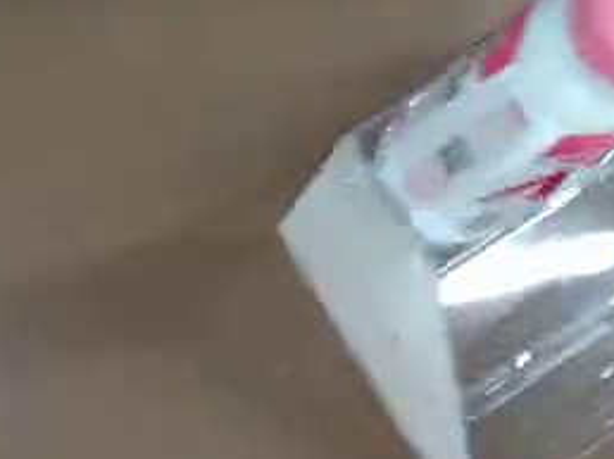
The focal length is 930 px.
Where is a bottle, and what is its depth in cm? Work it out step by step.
Position in the image: (481, 148)
Endpoints: (512, 20), (611, 154)
Size in pixels = sqrt((611 - 512)^2 + (154 - 20)^2) = 167 px
Real size ≈ 5.2 cm
Depth = focal length * real size / size in pixels = 930 * 5.2 / 167 = 29.0 cm
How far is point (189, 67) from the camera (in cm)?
62.8
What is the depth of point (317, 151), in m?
0.634
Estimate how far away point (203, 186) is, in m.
0.623
